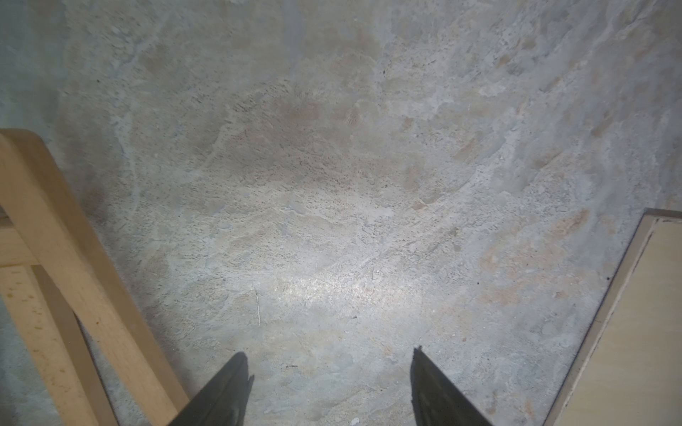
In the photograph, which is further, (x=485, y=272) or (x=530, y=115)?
(x=485, y=272)

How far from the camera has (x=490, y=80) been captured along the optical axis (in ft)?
0.465

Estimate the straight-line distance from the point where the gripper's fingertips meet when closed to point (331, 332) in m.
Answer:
0.086

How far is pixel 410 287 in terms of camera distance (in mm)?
175

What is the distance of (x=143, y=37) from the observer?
115 mm

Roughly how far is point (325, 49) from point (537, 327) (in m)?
0.259

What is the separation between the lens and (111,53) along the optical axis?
0.115 metres

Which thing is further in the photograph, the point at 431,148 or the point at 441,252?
the point at 441,252

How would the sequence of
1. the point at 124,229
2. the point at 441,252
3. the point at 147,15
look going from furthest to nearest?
the point at 441,252
the point at 124,229
the point at 147,15

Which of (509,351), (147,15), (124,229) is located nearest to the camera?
(147,15)

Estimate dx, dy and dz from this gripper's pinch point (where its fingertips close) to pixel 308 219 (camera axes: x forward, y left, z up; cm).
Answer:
(5.6, 1.5, 5.2)

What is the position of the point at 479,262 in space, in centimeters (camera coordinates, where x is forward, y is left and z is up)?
(17.8, -11.1, -2.7)

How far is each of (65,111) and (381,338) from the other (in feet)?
0.752

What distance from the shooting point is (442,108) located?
0.143 meters

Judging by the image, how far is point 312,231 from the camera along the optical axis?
0.154m

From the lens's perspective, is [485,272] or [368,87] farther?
[485,272]

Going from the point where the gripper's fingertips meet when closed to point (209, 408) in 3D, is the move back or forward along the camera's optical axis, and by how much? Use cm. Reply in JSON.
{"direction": "back", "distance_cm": 3.0}

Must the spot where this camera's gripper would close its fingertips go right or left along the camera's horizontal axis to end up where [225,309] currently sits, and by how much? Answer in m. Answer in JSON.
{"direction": "left", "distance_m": 0.072}

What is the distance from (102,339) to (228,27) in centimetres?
16.5

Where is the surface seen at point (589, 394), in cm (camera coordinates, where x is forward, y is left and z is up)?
(23.6, -25.7, -15.9)

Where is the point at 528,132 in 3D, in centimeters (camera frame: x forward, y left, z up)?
(15.4, -12.7, 5.5)

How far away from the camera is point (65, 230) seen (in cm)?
10.7

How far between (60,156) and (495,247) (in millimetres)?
272

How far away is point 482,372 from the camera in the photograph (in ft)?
0.691

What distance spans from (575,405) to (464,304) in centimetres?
18.5

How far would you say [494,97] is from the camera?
0.475ft

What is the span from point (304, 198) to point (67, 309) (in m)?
0.155
